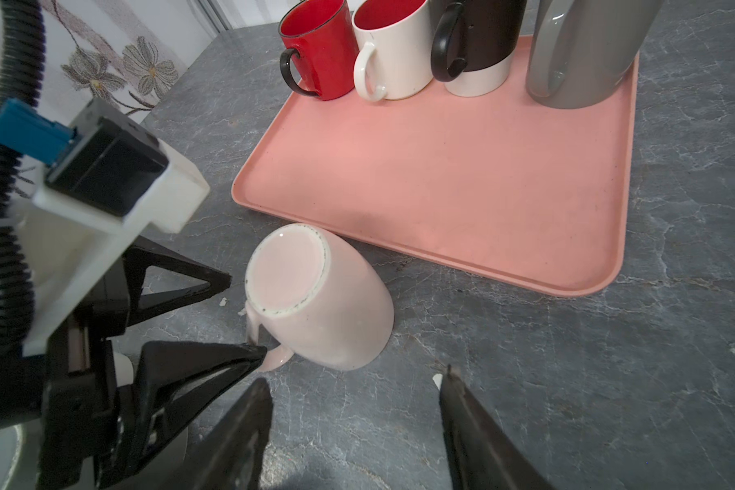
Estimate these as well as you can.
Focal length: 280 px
Pushing the black mug at (477, 31) to the white glazed ceramic mug at (319, 300) moves it, in depth from the camera, closer
Toward the white glazed ceramic mug at (319, 300), the black mug at (477, 31) must move in the image in this vertical direction: down.
Pushing the white glazed ceramic mug at (319, 300) to the pink tray at (486, 184) moves it, in depth from the camera, farther
From the camera's view, relative to the grey mug at (589, 34), the black mug at (477, 31) is on the left.
For horizontal centring in the image, the pink tray at (486, 184) has to move to the left.
The grey mug at (589, 34), as compared with the white glazed ceramic mug at (319, 300), is found further to the right in the image.
